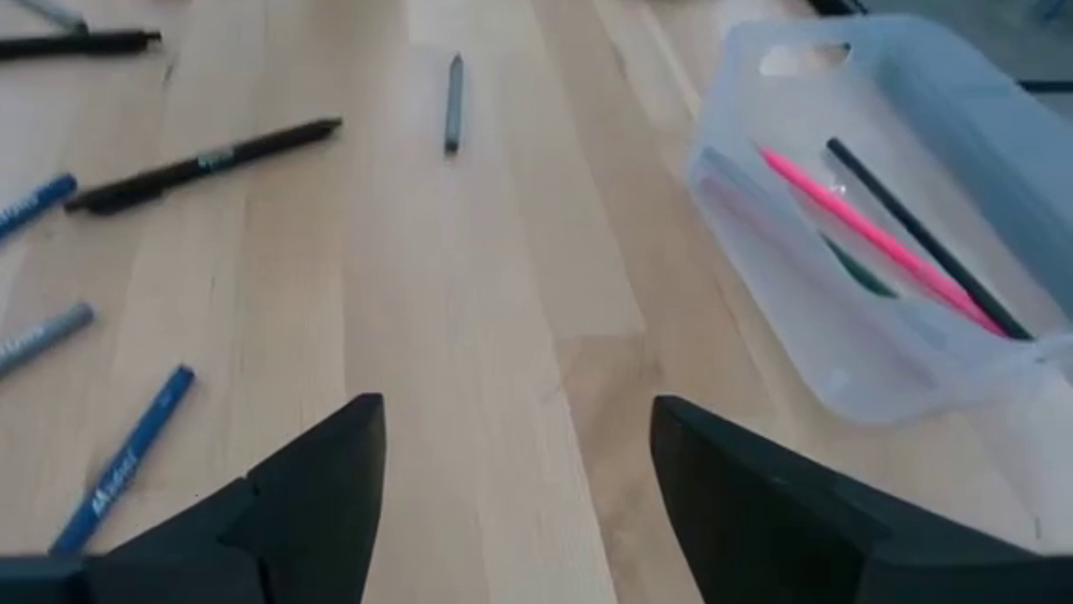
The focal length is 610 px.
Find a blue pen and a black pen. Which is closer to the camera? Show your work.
Blue pen: at (123, 465), depth ~ 21.7 cm
Black pen: at (115, 197), depth ~ 28.8 cm
Compare the depths: 21.7 < 28.8
Answer: blue pen
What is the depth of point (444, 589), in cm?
21.1
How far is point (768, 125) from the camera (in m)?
0.390
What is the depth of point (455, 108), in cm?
36.1
